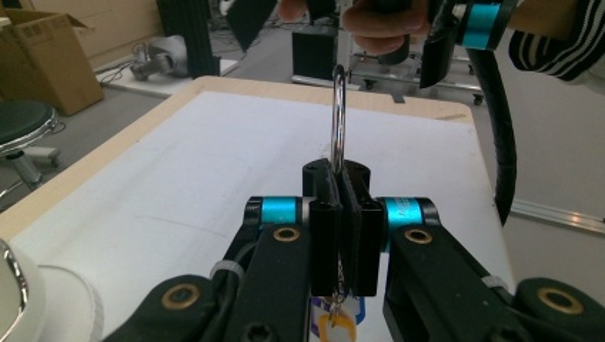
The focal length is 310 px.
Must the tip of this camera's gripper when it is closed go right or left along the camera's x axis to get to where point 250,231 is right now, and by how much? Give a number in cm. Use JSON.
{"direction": "left", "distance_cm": 2.3}

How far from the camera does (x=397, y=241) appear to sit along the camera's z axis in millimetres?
69

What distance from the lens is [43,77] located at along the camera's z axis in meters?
1.748

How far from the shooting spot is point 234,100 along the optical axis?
1.937ft

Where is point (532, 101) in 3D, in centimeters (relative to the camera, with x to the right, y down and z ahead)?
(144.9, -43.6, 193.3)

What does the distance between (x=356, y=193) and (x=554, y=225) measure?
1.519 metres

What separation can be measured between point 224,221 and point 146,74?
231.0 cm

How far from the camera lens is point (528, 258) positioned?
3.659ft

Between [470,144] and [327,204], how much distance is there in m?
0.457

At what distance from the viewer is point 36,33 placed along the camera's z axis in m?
1.648

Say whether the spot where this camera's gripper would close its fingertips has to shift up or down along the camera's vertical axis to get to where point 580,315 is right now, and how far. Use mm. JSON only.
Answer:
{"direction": "down", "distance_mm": 16}

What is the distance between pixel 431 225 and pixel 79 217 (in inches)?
15.95

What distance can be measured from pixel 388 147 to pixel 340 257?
39.7cm

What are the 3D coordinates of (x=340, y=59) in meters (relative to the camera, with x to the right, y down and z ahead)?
(0.254, -0.760, 2.096)

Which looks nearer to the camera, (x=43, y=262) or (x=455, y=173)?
(x=43, y=262)

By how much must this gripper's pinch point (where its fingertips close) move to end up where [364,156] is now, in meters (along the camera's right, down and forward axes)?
(0.079, -0.029, 0.331)

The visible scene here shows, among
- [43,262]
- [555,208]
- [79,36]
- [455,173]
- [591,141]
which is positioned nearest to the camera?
[43,262]

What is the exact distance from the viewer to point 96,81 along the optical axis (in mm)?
2031

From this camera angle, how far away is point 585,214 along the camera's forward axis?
1225 mm

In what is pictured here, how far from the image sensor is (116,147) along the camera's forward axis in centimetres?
50.2

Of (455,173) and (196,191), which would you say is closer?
(196,191)

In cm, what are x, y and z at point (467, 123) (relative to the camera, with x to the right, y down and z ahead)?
(27.7, -8.1, 51.9)

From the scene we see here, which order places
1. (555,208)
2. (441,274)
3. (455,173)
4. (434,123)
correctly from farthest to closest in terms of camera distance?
1. (555,208)
2. (434,123)
3. (455,173)
4. (441,274)

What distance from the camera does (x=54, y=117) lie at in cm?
100.9

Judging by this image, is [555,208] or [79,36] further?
[79,36]

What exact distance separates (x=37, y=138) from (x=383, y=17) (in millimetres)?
1166

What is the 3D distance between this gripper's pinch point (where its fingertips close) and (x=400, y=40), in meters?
0.139
